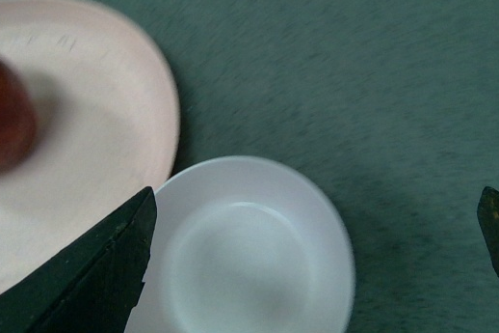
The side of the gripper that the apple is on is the left.
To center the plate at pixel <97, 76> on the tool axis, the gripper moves 15.0 centimetres to the left and 5.6 centimetres down.
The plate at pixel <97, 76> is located 25.2 centimetres from the end effector's fingertips.
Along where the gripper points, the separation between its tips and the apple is 12.9 centimetres.
